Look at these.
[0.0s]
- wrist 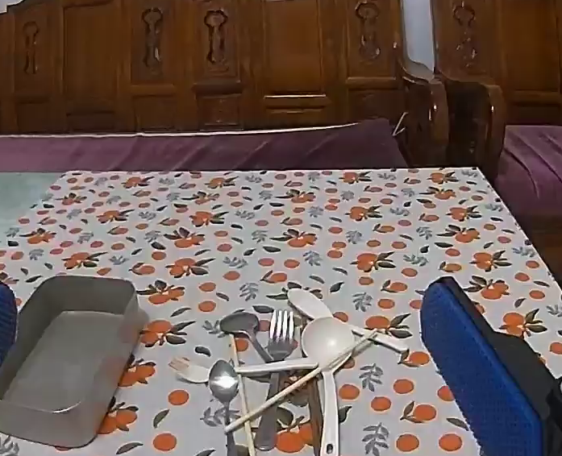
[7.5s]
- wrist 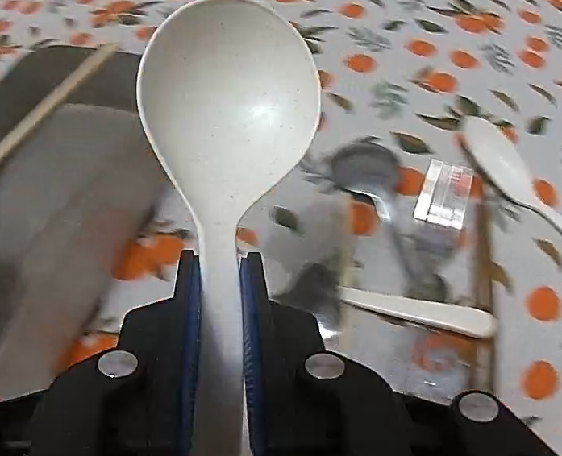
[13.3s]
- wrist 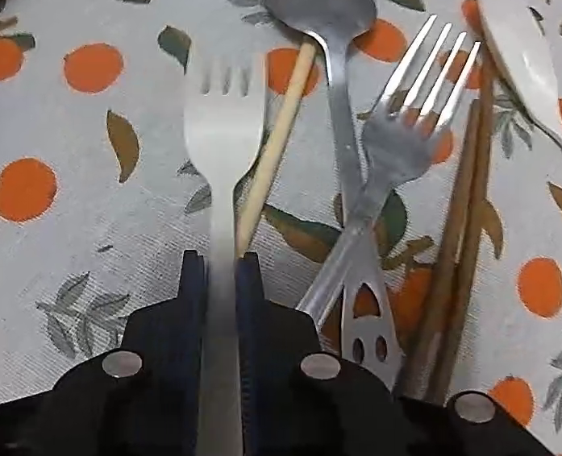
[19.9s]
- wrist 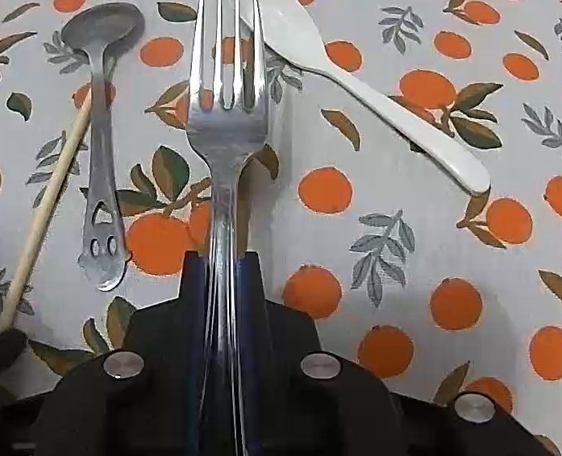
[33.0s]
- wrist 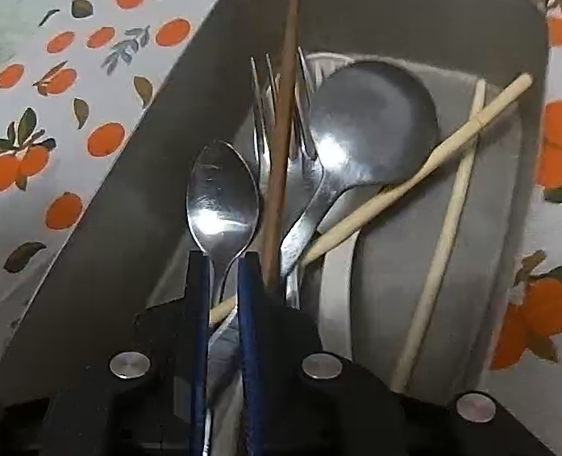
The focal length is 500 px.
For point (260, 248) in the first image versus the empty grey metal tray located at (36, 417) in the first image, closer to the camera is the empty grey metal tray located at (36, 417) in the first image.
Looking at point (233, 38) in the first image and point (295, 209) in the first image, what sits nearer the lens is point (295, 209) in the first image.
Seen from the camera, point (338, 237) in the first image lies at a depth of 73.5 cm.
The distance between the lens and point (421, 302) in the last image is 16.1 cm.
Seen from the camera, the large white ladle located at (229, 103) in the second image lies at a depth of 14.2 cm.
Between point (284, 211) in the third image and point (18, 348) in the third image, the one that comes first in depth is point (18, 348) in the third image.
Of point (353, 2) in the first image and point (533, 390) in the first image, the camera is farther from point (353, 2) in the first image.
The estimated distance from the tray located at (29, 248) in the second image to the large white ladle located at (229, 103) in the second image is 18.7 cm.
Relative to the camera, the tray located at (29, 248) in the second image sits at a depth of 26.5 cm.
